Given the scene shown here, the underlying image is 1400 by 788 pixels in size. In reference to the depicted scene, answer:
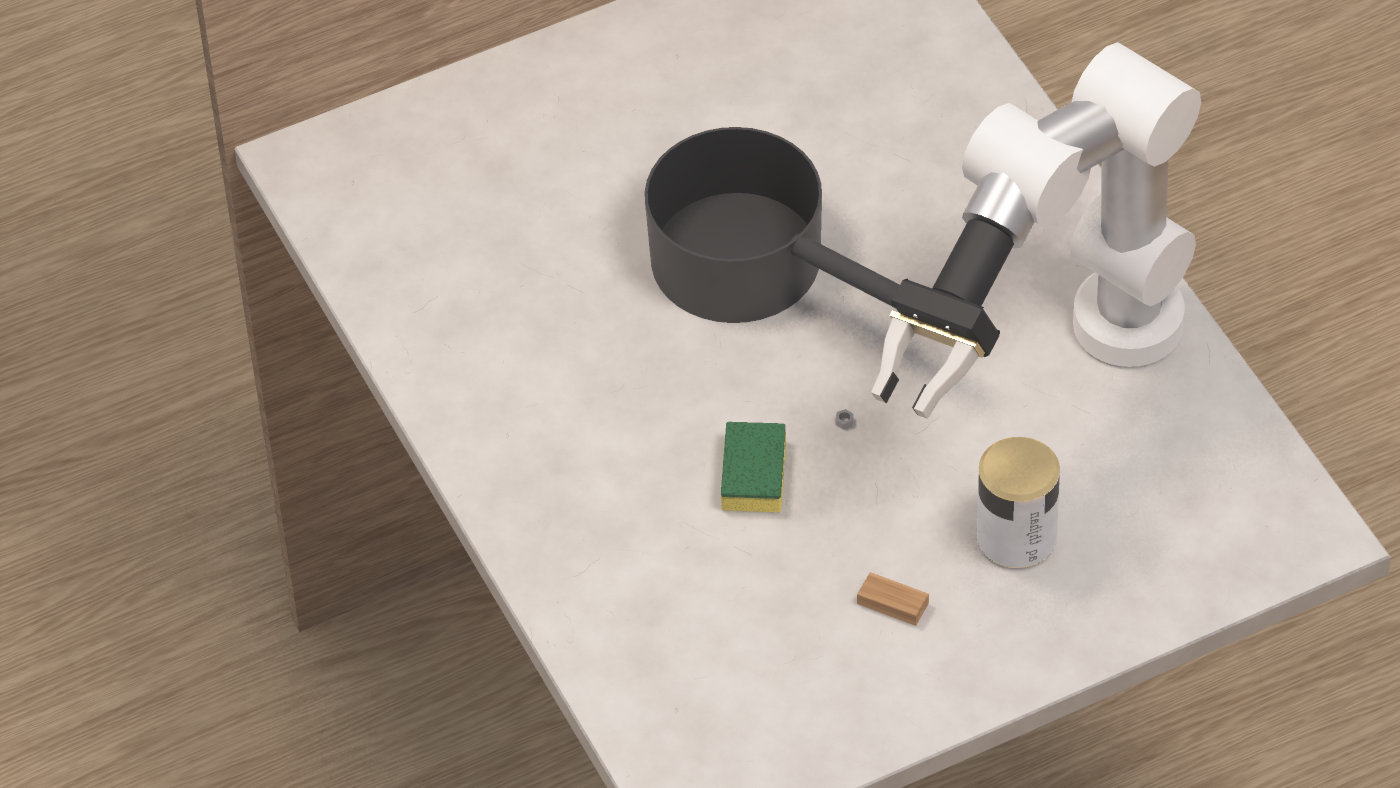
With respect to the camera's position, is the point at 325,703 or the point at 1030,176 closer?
the point at 1030,176

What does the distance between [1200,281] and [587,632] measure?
1.511 meters

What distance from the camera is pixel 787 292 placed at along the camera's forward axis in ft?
15.691

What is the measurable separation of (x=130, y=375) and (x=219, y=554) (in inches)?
11.38

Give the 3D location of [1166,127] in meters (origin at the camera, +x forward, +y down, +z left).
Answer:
(4.488, -0.240, -0.419)

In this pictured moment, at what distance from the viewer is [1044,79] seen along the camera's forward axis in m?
6.072

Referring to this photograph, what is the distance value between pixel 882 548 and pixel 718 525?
6.09 inches

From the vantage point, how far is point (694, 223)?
4868 mm

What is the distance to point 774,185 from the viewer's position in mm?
4868

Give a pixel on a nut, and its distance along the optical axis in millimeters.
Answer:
(844, 415), 4715 millimeters

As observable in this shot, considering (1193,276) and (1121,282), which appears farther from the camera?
(1193,276)

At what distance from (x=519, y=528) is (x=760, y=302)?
0.335 meters

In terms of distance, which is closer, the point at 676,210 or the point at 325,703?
the point at 676,210

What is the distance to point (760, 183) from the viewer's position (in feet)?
15.992

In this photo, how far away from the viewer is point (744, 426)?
467.9 cm

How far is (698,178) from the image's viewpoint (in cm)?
486.3

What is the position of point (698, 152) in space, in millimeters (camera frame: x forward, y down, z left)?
(4836, -234, 1)

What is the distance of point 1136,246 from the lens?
15.206ft

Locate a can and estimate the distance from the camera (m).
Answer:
(1018, 502), 4.519 m
